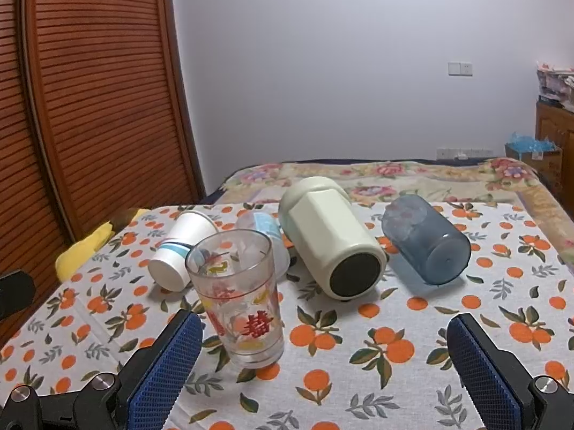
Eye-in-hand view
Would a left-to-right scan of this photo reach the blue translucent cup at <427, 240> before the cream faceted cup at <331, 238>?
no
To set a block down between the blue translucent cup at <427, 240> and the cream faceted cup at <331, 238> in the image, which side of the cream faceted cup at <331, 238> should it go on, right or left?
right
